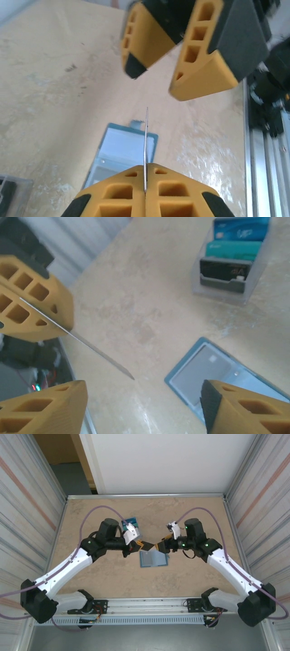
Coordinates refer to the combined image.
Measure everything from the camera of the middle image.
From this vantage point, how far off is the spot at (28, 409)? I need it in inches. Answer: 2.8 inches
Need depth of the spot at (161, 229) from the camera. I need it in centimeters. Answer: 53.0 centimeters
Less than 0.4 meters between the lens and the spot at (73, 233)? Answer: no
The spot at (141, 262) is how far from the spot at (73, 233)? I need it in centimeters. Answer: 31.5 centimeters
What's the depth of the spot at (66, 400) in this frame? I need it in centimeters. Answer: 7.2 centimeters
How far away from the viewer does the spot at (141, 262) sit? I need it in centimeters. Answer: 50.5 centimeters
